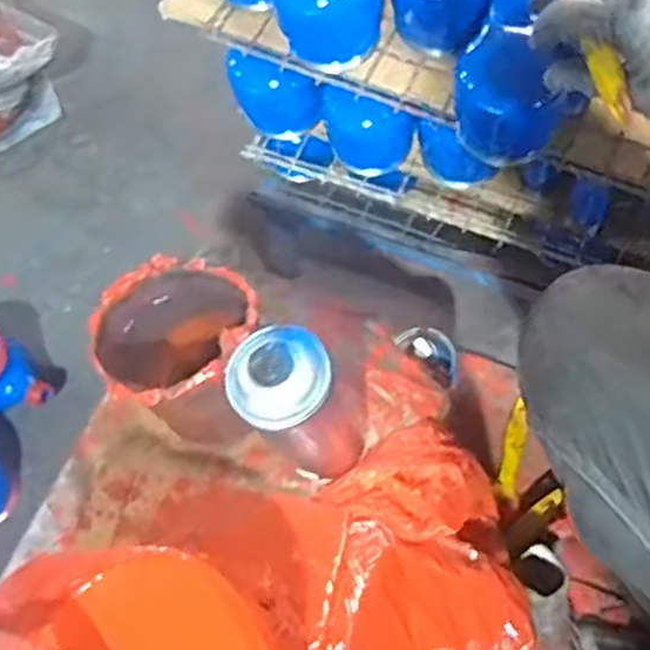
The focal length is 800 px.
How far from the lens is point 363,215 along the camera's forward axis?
0.858 metres

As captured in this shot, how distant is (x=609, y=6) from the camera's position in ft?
1.407

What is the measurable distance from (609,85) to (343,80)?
0.863 ft

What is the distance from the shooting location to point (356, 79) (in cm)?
67.1

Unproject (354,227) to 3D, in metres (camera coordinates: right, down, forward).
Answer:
(0.034, -0.106, 0.855)

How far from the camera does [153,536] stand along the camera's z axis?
635mm

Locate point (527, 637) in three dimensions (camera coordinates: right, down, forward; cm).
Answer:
(16.7, 25.5, 64.8)

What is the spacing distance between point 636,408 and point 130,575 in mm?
328

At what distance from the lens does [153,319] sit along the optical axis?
2.016 feet

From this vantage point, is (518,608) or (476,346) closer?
(518,608)

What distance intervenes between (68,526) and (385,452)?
0.246m

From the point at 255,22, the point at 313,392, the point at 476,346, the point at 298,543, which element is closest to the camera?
the point at 313,392

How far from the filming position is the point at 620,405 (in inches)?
16.75

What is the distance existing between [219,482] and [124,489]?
0.074 metres

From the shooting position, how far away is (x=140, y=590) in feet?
1.742

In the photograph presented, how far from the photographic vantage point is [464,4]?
60.9cm

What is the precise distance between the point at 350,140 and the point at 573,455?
383mm

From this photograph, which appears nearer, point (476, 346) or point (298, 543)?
point (298, 543)

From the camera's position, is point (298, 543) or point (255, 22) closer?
point (298, 543)

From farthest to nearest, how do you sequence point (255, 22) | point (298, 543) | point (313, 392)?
point (255, 22) > point (298, 543) > point (313, 392)

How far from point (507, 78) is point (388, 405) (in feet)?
0.903

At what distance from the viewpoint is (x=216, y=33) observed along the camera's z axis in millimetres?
703

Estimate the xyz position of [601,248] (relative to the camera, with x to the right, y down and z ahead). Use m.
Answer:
(0.255, -0.071, 0.702)
